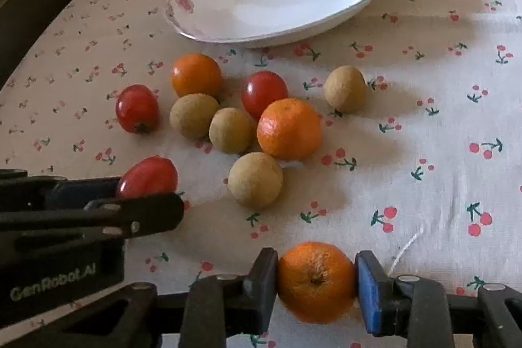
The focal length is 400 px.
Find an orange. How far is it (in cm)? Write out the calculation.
Pixel: (318, 282)
Opposite edges: (317, 241), (317, 323)
Apparent size = 323 - 241 = 82 px
Real size ≈ 2.9 cm
Depth = focal length × real size / apparent size = 400 × 2.9 / 82 = 14.1 cm
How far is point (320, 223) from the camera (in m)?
0.198
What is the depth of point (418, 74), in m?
0.237
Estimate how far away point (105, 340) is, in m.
0.061
